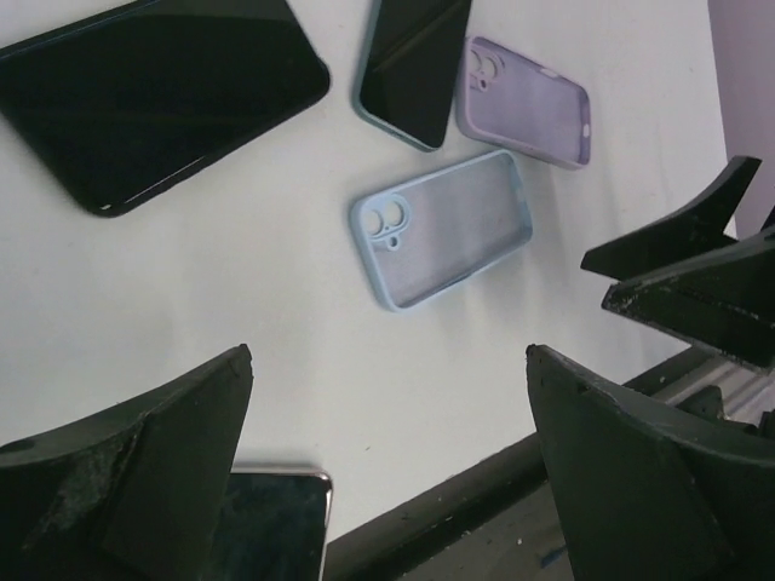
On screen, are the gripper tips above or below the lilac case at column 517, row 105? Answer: below
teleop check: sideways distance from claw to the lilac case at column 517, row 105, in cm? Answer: 10.3 cm right
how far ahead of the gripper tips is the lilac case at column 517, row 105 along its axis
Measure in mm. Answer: 266 mm
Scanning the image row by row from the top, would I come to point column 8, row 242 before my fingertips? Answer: yes
